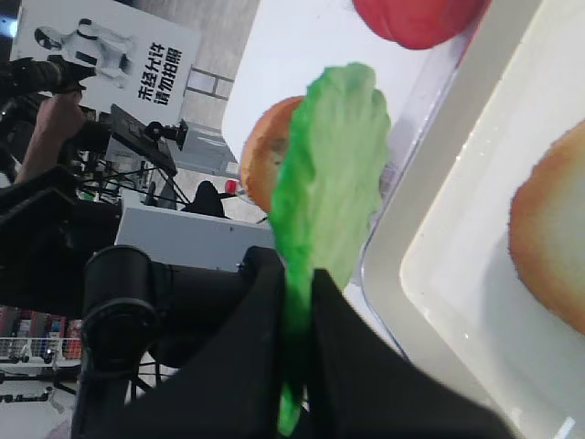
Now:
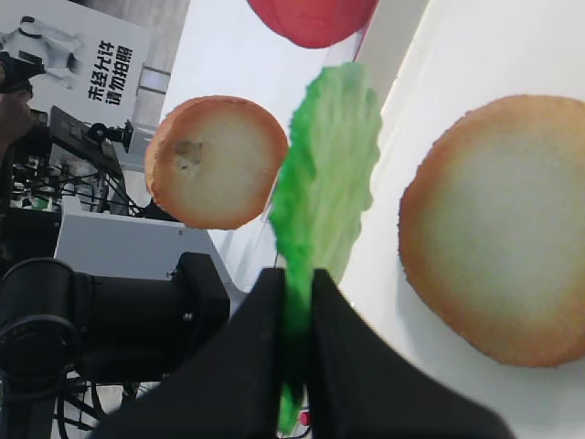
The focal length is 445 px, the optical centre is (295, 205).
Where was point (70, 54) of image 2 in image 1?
[123, 55]
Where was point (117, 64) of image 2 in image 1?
[166, 65]
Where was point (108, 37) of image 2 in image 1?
[159, 39]
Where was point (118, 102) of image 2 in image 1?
[166, 102]
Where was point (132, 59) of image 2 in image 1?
[181, 61]
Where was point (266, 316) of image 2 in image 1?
on the gripper
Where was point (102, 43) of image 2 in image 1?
[153, 45]
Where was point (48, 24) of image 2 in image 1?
[104, 26]
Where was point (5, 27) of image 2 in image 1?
[63, 29]
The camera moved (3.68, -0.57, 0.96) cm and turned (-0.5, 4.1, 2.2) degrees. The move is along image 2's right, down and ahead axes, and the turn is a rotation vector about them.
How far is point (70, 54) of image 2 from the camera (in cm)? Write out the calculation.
Same point in image 1: (123, 55)
Lens distortion: small
Without the rotation = (123, 55) rotated by (0.5, -4.1, -2.2) degrees = (79, 53)
Disparity in x = 79 − 70 = 9 px, too small to triangulate
Depth ≈ 222.3 cm
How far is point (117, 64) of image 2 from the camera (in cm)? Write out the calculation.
Same point in image 1: (166, 65)
Lens distortion: small
Without the rotation = (166, 65) rotated by (0.5, -4.1, -2.2) degrees = (125, 63)
Disparity in x = 125 − 117 = 8 px, too small to triangulate
Depth ≈ 232.1 cm
